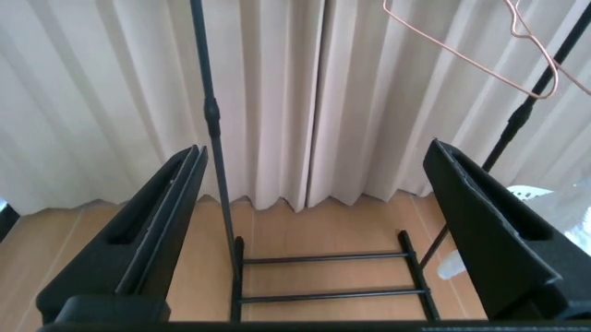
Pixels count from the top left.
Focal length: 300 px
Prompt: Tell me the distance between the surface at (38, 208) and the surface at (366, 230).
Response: approx 154.1 cm

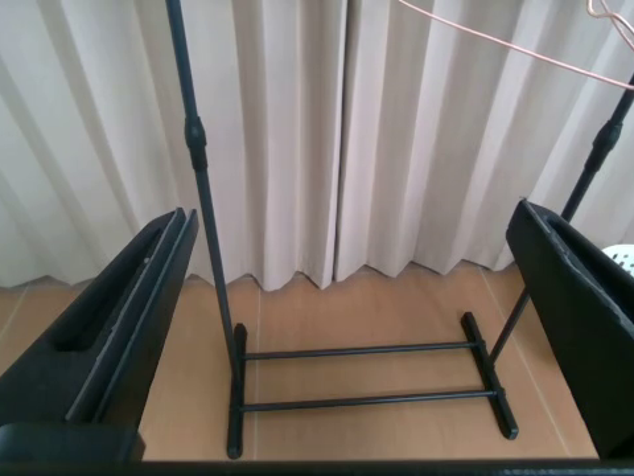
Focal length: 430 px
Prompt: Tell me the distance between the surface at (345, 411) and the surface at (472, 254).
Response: approx 74.5 cm

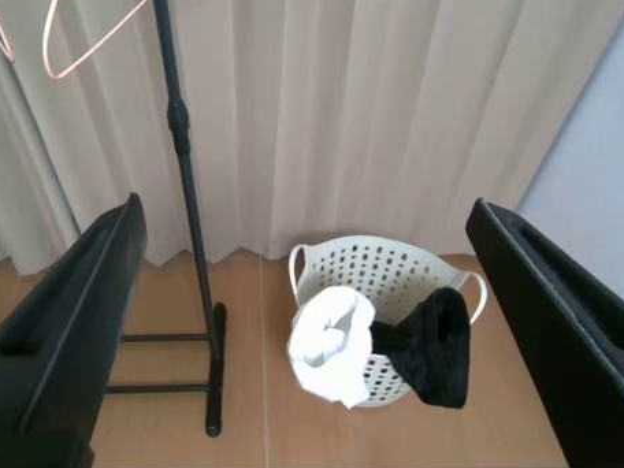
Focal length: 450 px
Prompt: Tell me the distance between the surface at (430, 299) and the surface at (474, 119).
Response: approx 52.9 cm

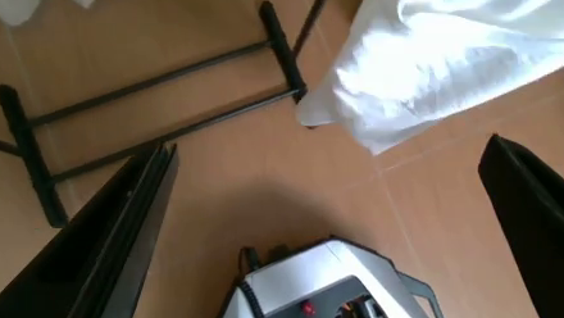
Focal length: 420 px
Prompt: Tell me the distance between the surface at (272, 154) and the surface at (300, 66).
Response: approx 28.2 cm

